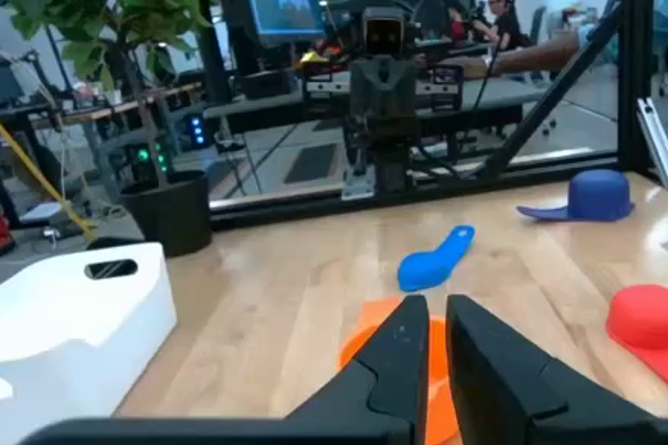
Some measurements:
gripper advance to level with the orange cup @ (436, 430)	15.0 cm
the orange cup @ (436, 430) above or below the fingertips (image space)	below
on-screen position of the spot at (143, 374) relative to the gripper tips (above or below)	below
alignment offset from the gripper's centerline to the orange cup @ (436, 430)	1.6 cm to the right and 16.0 cm down
